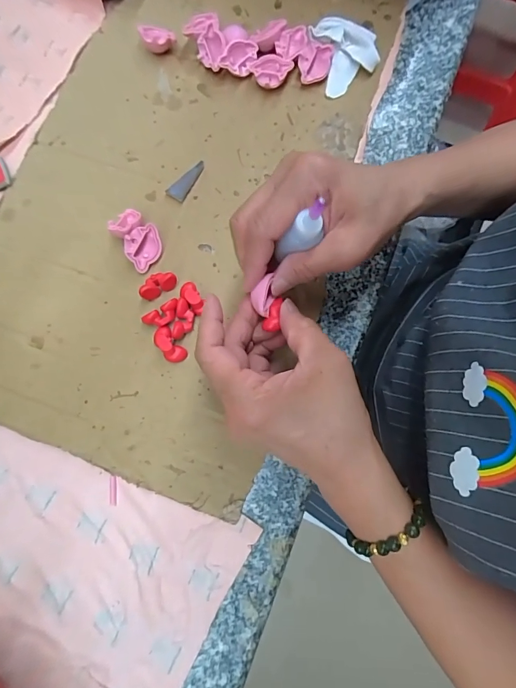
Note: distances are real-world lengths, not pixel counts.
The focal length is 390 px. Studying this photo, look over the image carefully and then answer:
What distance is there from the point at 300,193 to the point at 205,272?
128mm

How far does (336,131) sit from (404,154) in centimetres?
6.4

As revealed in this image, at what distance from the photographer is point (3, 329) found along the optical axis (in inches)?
12.20

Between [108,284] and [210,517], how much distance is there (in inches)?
7.86

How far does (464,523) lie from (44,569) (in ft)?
0.918

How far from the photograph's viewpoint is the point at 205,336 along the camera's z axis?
0.750 feet

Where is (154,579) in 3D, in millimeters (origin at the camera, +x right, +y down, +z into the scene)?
(-73, 166, 272)

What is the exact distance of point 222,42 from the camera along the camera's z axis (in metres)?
0.345

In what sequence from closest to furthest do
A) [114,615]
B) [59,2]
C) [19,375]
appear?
[114,615], [19,375], [59,2]

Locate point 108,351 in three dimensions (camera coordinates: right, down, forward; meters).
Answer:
(-0.118, 0.006, 0.304)

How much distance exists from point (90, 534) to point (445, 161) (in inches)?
14.31

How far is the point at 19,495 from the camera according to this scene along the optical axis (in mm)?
289

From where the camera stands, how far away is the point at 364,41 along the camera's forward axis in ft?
1.156

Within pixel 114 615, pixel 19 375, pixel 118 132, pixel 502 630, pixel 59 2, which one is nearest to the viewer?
pixel 502 630

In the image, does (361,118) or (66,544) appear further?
(361,118)

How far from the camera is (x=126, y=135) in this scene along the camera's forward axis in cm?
34.8

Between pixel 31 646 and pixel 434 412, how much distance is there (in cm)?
31.1

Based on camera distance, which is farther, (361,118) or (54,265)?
(361,118)

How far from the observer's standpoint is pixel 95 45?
37.2cm

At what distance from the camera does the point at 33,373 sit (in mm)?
302

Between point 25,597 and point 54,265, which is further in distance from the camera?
point 54,265

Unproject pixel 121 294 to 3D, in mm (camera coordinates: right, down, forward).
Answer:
(-111, -41, 316)

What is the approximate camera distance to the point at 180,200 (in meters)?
0.333
